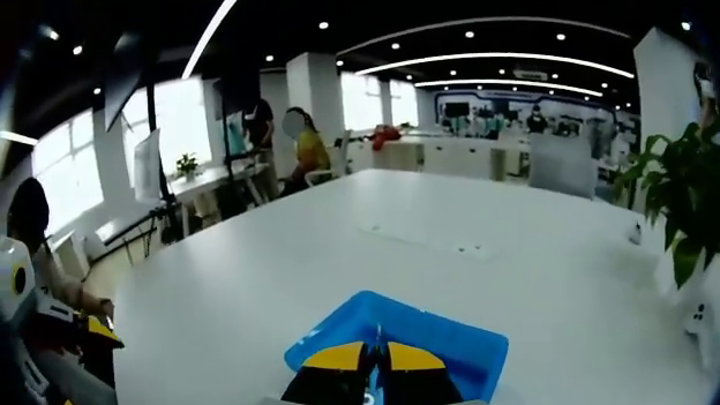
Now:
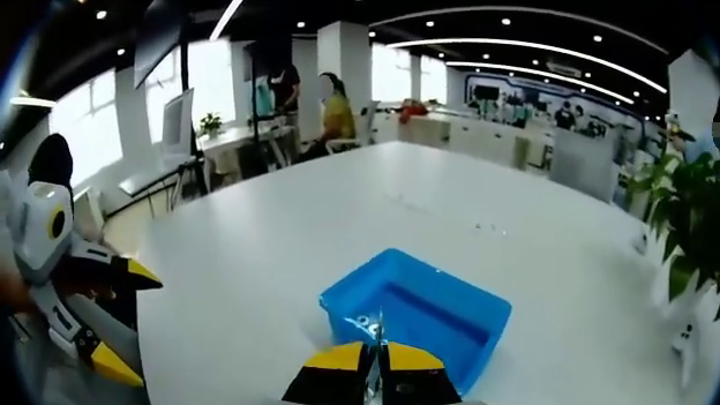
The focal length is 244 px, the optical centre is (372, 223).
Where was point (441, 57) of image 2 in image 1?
[409, 79]
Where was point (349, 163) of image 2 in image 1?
[324, 196]
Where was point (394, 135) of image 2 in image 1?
[369, 163]
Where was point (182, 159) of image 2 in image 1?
[153, 205]
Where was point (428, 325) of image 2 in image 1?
hidden
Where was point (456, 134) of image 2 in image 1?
[430, 154]
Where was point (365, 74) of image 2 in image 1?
[336, 104]
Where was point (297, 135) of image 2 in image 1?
[272, 172]
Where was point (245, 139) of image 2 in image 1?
[220, 179]
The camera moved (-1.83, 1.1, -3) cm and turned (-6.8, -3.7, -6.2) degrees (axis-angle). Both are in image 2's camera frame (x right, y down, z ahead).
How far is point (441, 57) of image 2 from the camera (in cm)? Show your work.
Same point in image 1: (409, 79)
Lens distortion: too large to triangulate
Estimated depth ≈ 454.3 cm
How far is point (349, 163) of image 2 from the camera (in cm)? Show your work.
Same point in image 1: (324, 196)
Lens distortion: small
Without the rotation = (324, 196) rotated by (6.8, 3.7, 6.2) degrees = (344, 162)
Disparity in x = 344 − 349 = -5 px, too small to triangulate
Estimated depth ≈ 84.1 cm
